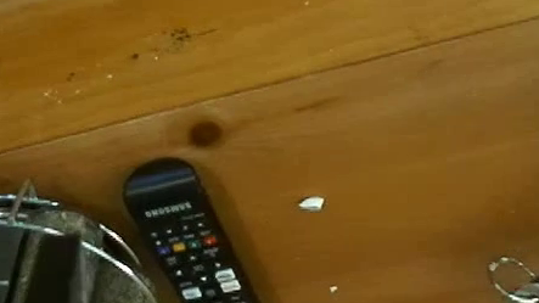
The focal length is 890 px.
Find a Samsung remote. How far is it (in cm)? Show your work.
Position in the image: (203, 262)
Opposite edges: (168, 281), (234, 249)
Size in the image = √((234 − 168)² + (281 − 249)²) = 73 px
Real size ≈ 4.3 cm
Distance from the camera = focal length × real size / size in the image = 890 × 4.3 / 73 = 52.4 cm
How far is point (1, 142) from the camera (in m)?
0.471
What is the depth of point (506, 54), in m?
0.412
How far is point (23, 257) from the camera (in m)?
0.462
